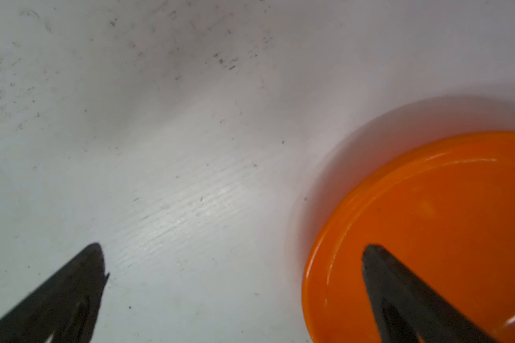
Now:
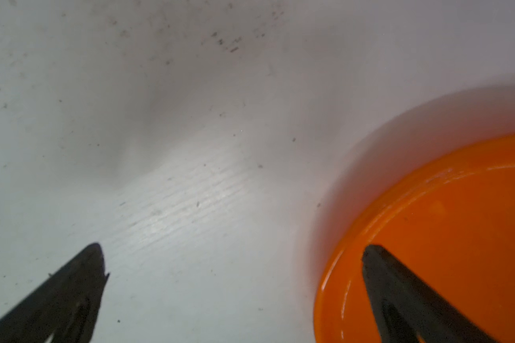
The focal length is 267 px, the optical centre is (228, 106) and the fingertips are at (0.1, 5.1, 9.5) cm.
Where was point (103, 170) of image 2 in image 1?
[119, 170]
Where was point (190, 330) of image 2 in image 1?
[194, 315]
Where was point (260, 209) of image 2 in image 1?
[255, 203]
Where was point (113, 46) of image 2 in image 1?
[132, 65]
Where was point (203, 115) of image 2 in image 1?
[206, 122]
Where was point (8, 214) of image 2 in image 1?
[34, 210]
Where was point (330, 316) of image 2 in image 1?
[316, 297]
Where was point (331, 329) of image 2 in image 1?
[318, 309]
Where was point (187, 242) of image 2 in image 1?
[192, 233]
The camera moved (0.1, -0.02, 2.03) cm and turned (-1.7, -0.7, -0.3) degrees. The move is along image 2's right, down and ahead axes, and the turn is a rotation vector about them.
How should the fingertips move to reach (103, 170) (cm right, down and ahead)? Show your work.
In image 1: (119, 170)
Lens distortion: small
With the camera's turn undone = (119, 170) rotated by (1.7, 0.7, 0.3) degrees = (123, 161)
Disparity in x = 123 − 103 = 20 px
Pixels from centre = 123 − 228 = -105 px
Depth = (focal length × move right − pixels from centre × move ahead) / disparity = (267 × 0.1 − (-105) × 2.03) / 20 = (26.7 − (-213.15)) / 20 = 239.85 / 20 = 12.0 cm
Right of the camera ≈ -5.6 cm
Down from the camera ≈ 2.7 cm
Offset = (right, down, depth) − fingertips = (-5.6, 2.7, 12.0) − (0.1, 5.1, 9.5) = (-5.7, -2.4, 2.5) cm
If I closed now, would that point be between the fingertips? no
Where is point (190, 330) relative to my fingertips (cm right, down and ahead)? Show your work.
In image 1: (194, 315)
Lens distortion: small
With the camera's turn undone = (194, 315) rotated by (1.7, 0.7, 0.3) degrees = (197, 302)
Disparity in y = 302 − 330 = -28 px
Pixels from centre = 302 − 106 = 196 px
Depth = (focal length × move down − pixels from centre × move ahead) / disparity = (267 × (-0.02) − 196 × 2.03) / (-28) = (-5.34 − 397.88) / (-28) = -403.22 / (-28) = 14.4 cm
Right of the camera ≈ -2.0 cm
Down from the camera ≈ 11.3 cm
Offset = (right, down, depth) − fingertips = (-2.0, 11.3, 14.4) − (0.1, 5.1, 9.5) = (-2.1, 6.2, 4.9) cm
If I closed now, would that point be between the fingertips? no
